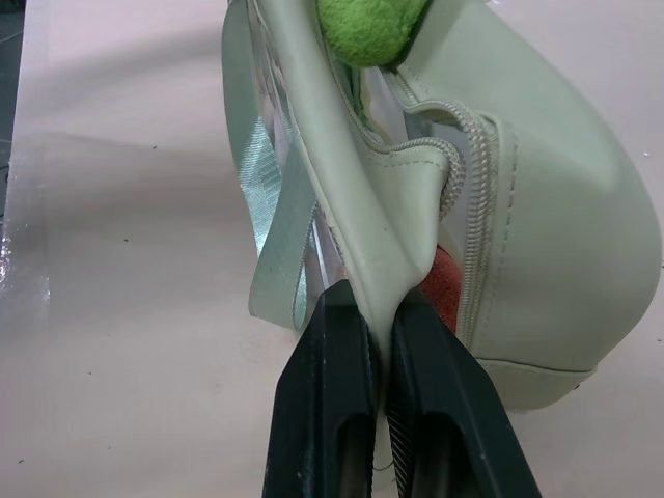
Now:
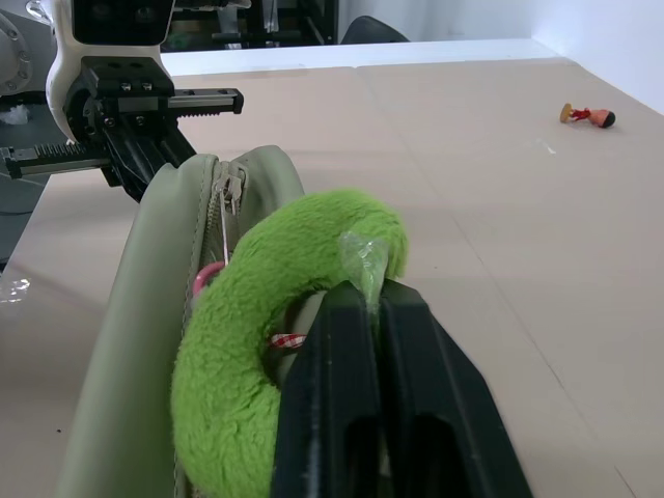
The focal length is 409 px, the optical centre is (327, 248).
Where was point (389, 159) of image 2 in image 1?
hidden
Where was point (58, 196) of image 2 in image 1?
[41, 85]
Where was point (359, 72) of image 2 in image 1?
out of view
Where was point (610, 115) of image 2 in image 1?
out of view
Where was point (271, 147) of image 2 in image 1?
out of view
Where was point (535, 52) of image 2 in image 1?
out of view
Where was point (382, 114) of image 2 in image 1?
out of view
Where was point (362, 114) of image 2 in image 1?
out of view
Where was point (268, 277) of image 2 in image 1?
out of view
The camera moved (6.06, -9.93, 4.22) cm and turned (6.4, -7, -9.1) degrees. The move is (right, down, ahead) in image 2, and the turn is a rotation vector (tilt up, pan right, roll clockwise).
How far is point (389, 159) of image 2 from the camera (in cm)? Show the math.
Match in image 1: hidden, so can't triangulate
Depth by eye ≈ 44.8 cm
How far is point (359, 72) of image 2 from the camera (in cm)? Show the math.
Match in image 1: out of view, so can't triangulate
Depth by eye ≈ 64.2 cm
